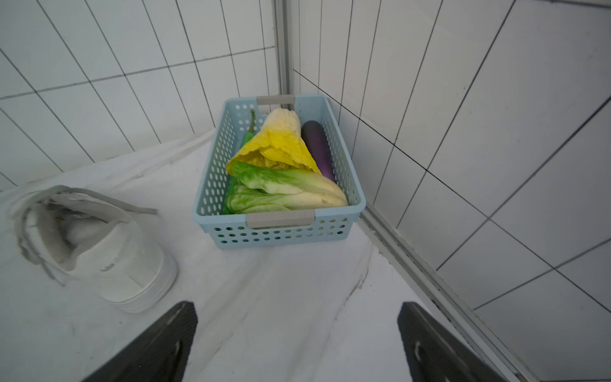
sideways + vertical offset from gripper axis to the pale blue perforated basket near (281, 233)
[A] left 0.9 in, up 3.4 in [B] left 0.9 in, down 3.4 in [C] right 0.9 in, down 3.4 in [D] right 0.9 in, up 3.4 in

[B]

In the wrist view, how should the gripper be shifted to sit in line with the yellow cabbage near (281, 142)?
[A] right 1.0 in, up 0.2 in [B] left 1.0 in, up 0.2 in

[B]

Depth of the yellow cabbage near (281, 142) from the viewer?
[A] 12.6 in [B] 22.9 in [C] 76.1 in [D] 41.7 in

[A]

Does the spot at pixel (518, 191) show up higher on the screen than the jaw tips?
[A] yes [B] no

[A]

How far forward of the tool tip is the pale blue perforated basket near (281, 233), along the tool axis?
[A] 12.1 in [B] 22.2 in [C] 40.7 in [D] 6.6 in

[D]

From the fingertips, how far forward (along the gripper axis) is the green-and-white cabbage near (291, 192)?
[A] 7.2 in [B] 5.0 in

[A]

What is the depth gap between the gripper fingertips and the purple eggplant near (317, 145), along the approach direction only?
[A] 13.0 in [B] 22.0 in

[A]

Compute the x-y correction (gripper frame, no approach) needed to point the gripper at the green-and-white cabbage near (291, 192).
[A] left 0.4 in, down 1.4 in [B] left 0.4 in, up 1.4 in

[A]

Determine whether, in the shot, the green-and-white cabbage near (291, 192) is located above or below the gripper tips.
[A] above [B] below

[A]

